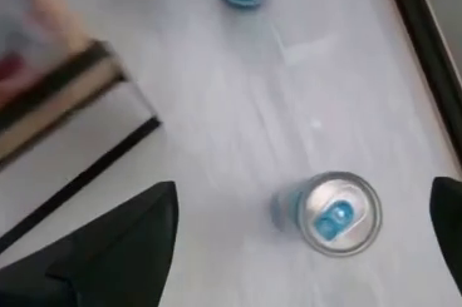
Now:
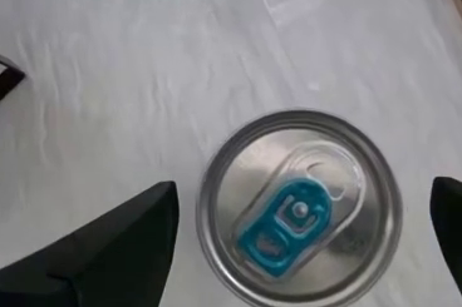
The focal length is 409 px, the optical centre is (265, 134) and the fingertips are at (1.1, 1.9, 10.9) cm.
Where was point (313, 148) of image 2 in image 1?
[346, 188]
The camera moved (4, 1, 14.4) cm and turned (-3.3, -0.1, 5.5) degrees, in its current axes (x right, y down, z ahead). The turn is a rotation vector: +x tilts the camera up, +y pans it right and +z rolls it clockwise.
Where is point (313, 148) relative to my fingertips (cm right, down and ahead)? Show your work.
Match in image 1: (346, 188)
Lens distortion: small
Corrected for the turn = (346, 188) rotated by (3.3, 0.1, -5.5) degrees = (350, 156)
Disparity in x = 350 − 313 = 37 px
Pixels from centre = 350 − 265 = 85 px
Depth = (focal length × move right − pixels from centre × move ahead) ÷ disparity = (409 × 4 − 85 × 14.4) ÷ 37 = (1636 − 1224) ÷ 37 = 412 ÷ 37 = 11.1 cm
Right of the camera = (x − centre x) × depth ÷ focal length = (313 − 265) × 11.1 ÷ 409 = 1.3 cm
Down from the camera = (y − centre y) × depth ÷ focal length = (148 − 134) × 11.1 ÷ 409 = 0.4 cm
From the fingertips = (right, down, depth) − fingertips = (1.3, 0.4, 11.1) − (1.1, 1.9, 10.9) = (0.2, -1.5, 0.2) cm
If I closed now, would that point be between the fingertips? maybe
